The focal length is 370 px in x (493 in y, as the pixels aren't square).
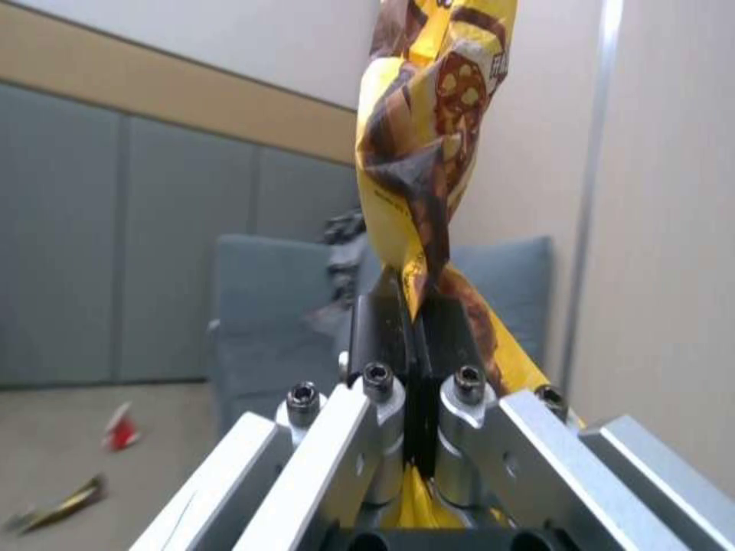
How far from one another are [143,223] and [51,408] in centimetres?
64.4

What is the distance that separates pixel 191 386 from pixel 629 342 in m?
1.74

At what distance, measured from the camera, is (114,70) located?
153.9cm

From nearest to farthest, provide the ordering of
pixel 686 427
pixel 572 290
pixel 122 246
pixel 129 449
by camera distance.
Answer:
1. pixel 686 427
2. pixel 572 290
3. pixel 129 449
4. pixel 122 246

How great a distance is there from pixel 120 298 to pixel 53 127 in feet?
1.89

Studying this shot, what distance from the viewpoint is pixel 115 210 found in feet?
5.29

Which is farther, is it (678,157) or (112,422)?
(112,422)

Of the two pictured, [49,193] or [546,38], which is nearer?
[546,38]

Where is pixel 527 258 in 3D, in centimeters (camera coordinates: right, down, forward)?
(43.7, -3.4, 102.0)

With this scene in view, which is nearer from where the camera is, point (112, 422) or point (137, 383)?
point (112, 422)

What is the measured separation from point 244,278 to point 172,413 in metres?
0.51

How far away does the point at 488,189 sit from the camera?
48.48 inches

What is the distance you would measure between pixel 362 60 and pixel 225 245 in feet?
3.29

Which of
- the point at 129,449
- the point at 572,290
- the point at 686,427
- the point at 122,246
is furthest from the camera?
the point at 122,246

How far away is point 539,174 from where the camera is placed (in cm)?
105.9

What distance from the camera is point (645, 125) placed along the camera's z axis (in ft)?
2.68

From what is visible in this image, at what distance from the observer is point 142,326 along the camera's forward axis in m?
1.72

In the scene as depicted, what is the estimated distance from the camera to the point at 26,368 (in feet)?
5.12

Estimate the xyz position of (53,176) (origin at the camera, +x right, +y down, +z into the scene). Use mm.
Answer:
(-1283, -300, 1509)

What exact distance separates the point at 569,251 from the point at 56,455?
1609 mm

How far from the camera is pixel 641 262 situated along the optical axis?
32.19 inches

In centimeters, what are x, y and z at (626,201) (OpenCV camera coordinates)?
(59.1, -12.5, 84.7)

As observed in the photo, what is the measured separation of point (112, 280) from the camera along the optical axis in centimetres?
164.4
